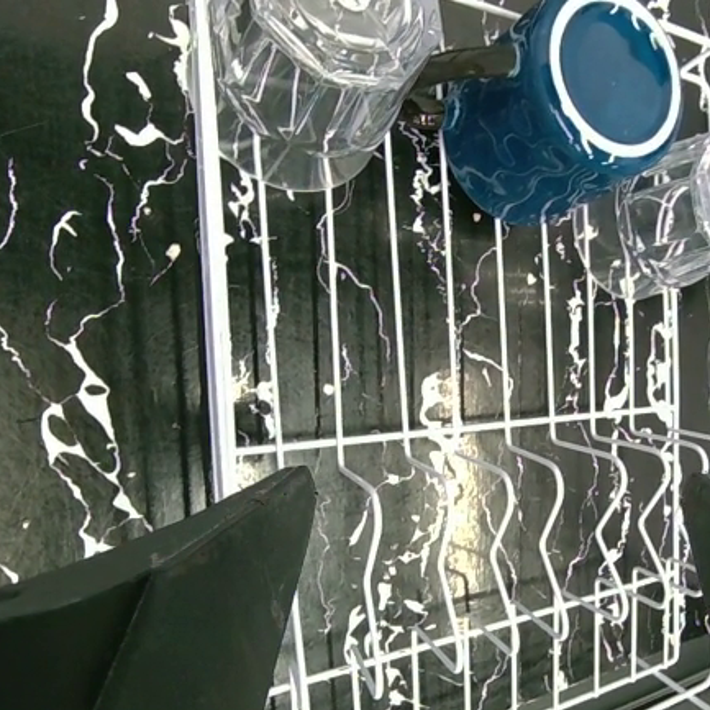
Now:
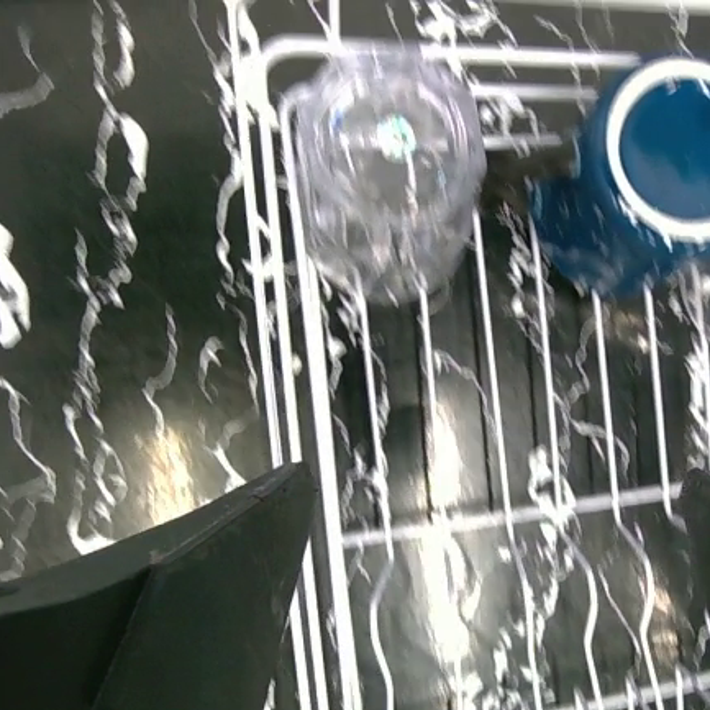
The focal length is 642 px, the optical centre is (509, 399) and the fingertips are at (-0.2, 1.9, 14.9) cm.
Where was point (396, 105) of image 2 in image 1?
out of view
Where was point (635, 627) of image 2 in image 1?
[513, 557]
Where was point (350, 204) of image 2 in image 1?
[300, 41]
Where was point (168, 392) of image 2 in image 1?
[0, 261]
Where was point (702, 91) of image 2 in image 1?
[631, 19]
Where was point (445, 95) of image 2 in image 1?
out of view
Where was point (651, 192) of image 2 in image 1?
[585, 108]
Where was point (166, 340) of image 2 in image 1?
[5, 200]
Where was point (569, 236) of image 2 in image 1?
[487, 152]
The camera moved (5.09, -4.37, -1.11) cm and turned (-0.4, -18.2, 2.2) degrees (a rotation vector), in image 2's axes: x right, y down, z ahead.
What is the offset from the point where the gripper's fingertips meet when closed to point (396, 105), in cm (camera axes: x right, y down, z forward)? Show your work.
Match in image 1: out of view, so can't triangulate
Estimated depth ≈ 22.6 cm
Right of the camera ≈ -4.0 cm
Down from the camera ≈ -10.5 cm
From the fingertips = (right, down, depth) − fingertips = (-4.0, -10.5, 22.6) − (-0.2, 1.9, 14.9) = (-3.8, -12.4, 7.7) cm
Between the fingers? no
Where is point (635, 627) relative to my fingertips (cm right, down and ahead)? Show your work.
Match in image 1: (513, 557)
Lens distortion: small
Without the rotation = (513, 557) rotated by (0.4, 18.2, -2.2) degrees = (731, 557)
Parallax in x = 731 − 635 = 96 px
Pixels from centre = 731 − 509 = 222 px
Depth = (focal length × move right − pixels from centre × move ahead) ÷ parallax = (642 × 5.09 − 222 × (-1.11)) ÷ 96 = (3267.78 − (-246.42)) ÷ 96 = 3514.2 ÷ 96 = 36.6 cm
Right of the camera = (x − centre x) × depth ÷ focal length = (635 − 509) × 36.6 ÷ 642 = 7.2 cm
Down from the camera = (y − centre y) × depth ÷ focal length = (627 − 399) × 36.6 ÷ 642 = 13.0 cm
From the fingertips = (right, down, depth) − fingertips = (7.2, 13.0, 36.6) − (-0.2, 1.9, 14.9) = (7.4, 11.1, 21.7) cm
Between the fingers? no
